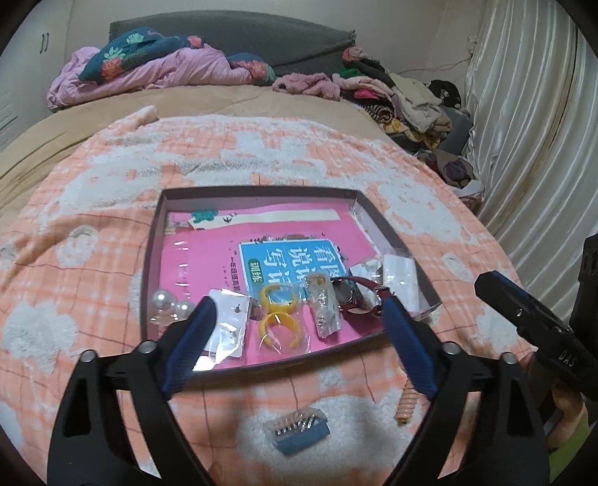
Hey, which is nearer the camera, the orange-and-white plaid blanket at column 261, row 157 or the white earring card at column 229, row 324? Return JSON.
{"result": "white earring card"}
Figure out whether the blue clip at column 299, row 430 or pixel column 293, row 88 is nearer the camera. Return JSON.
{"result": "blue clip at column 299, row 430"}
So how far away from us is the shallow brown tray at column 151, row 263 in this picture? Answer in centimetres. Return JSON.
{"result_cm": 19.8}
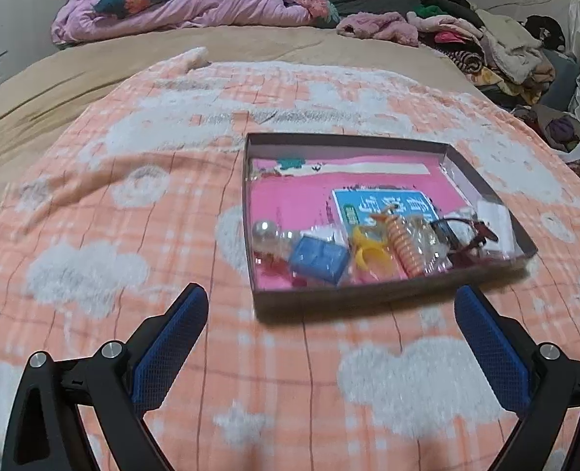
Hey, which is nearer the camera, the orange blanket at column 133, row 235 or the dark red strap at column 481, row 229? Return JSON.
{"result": "dark red strap"}
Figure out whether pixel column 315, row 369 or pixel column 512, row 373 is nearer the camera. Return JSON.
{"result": "pixel column 512, row 373"}
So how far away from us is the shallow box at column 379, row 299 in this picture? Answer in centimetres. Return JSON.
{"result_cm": 23.9}
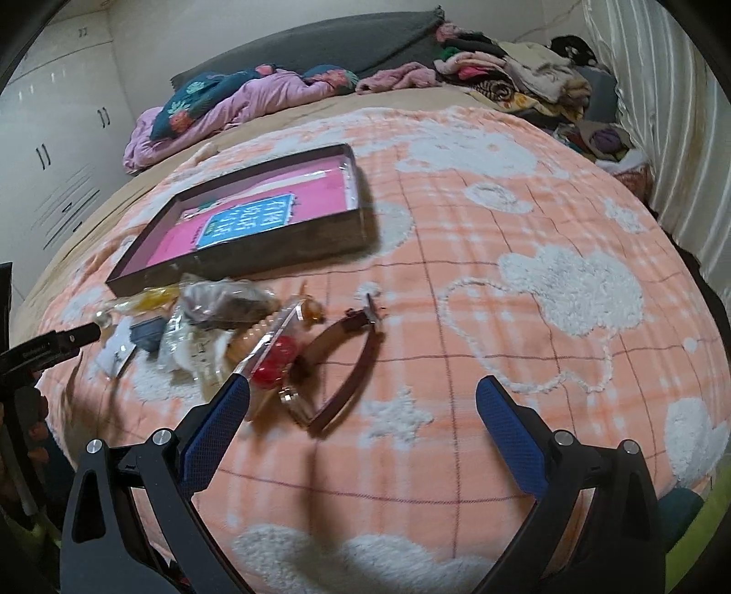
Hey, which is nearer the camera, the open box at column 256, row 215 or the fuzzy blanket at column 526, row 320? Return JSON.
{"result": "fuzzy blanket"}
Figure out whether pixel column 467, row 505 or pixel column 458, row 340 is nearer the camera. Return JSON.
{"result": "pixel column 467, row 505"}
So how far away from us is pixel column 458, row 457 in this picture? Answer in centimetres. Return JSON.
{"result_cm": 12.1}
